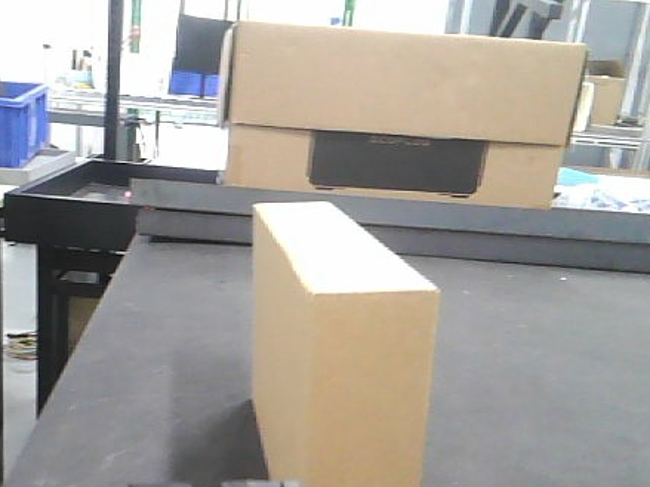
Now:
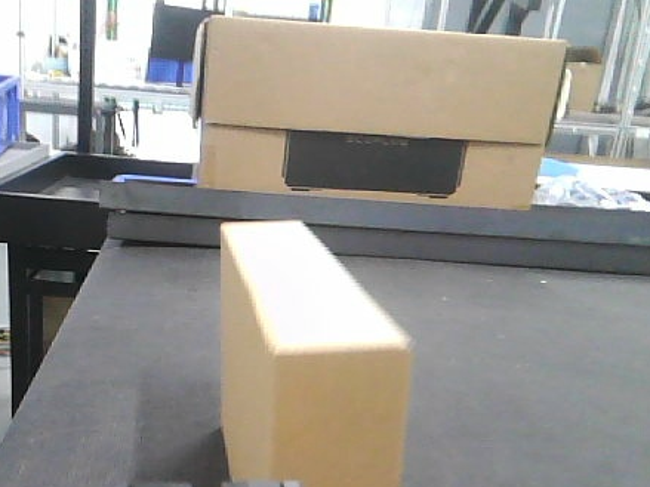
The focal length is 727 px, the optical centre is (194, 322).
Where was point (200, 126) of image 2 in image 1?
[228, 127]
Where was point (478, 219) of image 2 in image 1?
[500, 218]
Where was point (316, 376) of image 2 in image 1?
[350, 319]
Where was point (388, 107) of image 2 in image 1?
[411, 108]
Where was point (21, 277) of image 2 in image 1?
[48, 278]
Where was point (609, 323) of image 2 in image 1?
[629, 315]
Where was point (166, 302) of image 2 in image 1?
[195, 291]
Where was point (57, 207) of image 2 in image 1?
[85, 209]
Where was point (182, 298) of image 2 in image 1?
[211, 288]
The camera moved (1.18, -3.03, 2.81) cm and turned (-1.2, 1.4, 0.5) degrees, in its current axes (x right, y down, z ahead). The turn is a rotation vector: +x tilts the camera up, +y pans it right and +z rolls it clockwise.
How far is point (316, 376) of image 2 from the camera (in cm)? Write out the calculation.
In image 1: (350, 319)
Lens distortion: small
With the camera's turn undone = (350, 319) rotated by (1.2, -1.4, -0.5) degrees = (331, 303)
Shift in y = 303 - 376 = -73 px
Pixels from centre = 303 - 322 = -19 px
Depth = (focal length × move down - pixels from centre × move ahead) / shift = (727 × (-3.03) - (-19) × 2.81) / (-73) = (-2202.81 - (-53.39)) / (-73) = -2149.42 / (-73) = 29.4 cm
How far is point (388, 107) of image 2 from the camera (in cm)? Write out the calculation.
In image 1: (411, 108)
Lens distortion: small
With the camera's turn undone = (411, 108) rotated by (1.2, -1.4, -0.5) degrees = (391, 91)
Shift in y = 91 - 107 = -16 px
Pixels from centre = 91 - 322 = -231 px
Depth = (focal length × move down - pixels from centre × move ahead) / shift = (727 × (-3.03) - (-231) × 2.81) / (-16) = (-2202.81 - (-649.11)) / (-16) = -1553.7 / (-16) = 97.1 cm
